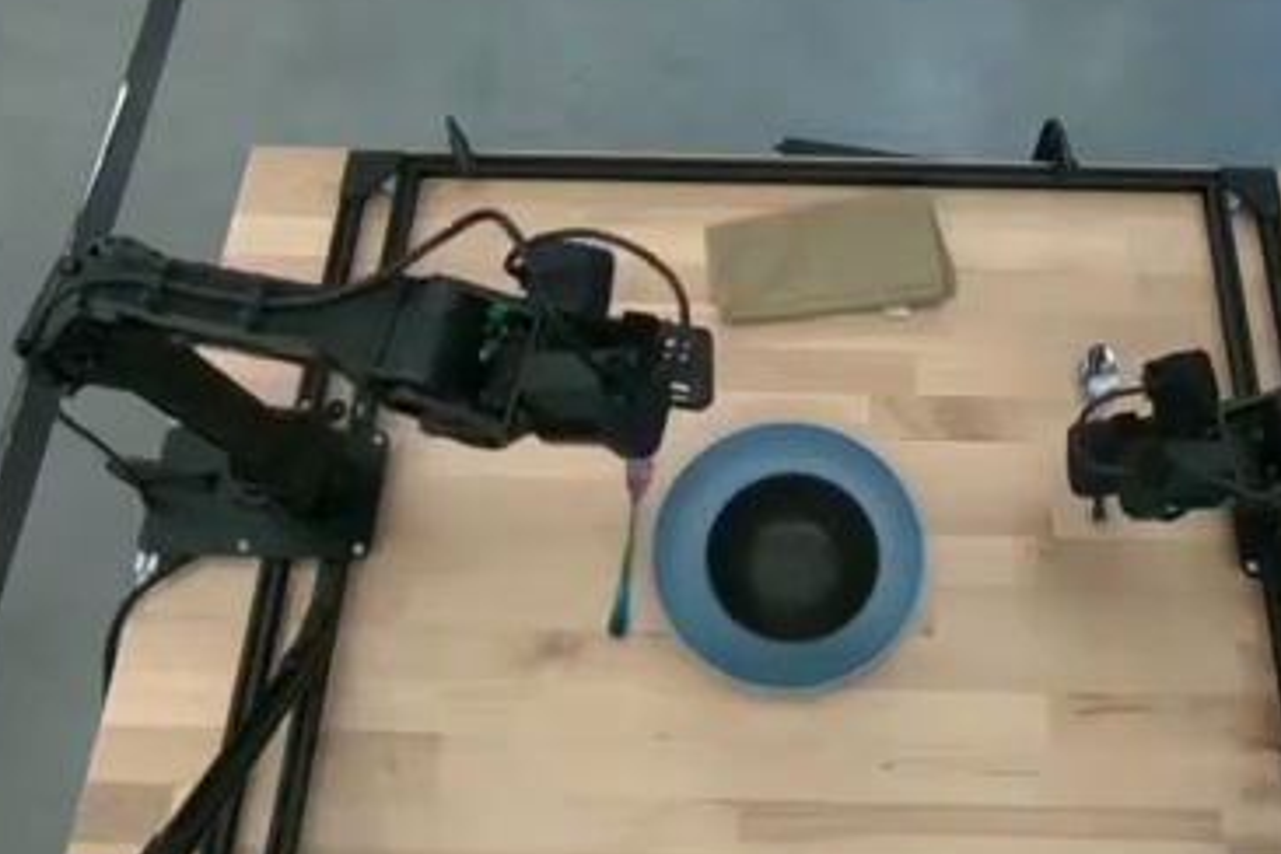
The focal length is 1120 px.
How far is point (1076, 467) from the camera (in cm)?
94.3
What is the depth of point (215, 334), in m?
0.62
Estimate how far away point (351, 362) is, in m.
0.61
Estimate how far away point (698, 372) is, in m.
0.73
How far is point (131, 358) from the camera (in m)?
0.72
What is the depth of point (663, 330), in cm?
73.5
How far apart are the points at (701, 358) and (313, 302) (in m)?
0.23
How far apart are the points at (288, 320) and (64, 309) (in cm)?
17.2
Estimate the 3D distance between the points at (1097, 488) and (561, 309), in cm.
47.8
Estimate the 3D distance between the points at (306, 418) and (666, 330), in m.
0.37
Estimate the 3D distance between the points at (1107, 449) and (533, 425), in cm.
50.4
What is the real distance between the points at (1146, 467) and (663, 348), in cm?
37.9
